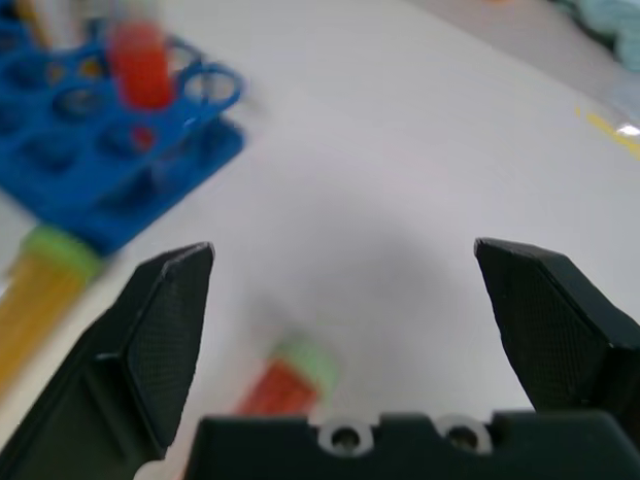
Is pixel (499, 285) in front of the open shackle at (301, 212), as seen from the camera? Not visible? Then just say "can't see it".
can't see it
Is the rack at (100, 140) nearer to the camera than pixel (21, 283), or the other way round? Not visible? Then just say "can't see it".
pixel (21, 283)
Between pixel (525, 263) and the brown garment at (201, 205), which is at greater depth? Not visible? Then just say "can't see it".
can't see it
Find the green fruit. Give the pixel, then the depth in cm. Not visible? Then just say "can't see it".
can't see it
